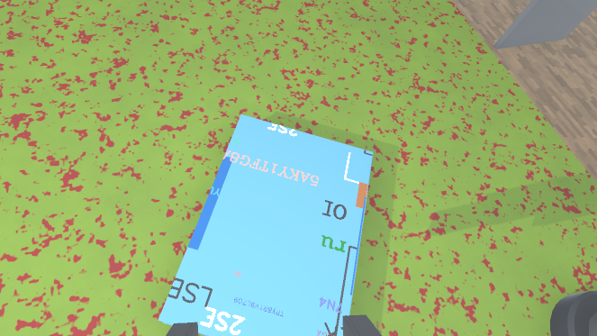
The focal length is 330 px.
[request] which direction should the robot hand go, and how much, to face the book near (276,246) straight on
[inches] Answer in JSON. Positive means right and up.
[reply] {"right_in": 0.3, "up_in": 0.9}
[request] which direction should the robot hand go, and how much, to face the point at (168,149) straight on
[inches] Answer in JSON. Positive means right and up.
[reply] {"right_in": -3.9, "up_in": 4.3}
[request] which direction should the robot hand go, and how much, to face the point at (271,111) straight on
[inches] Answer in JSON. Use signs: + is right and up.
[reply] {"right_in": 0.2, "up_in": 6.1}
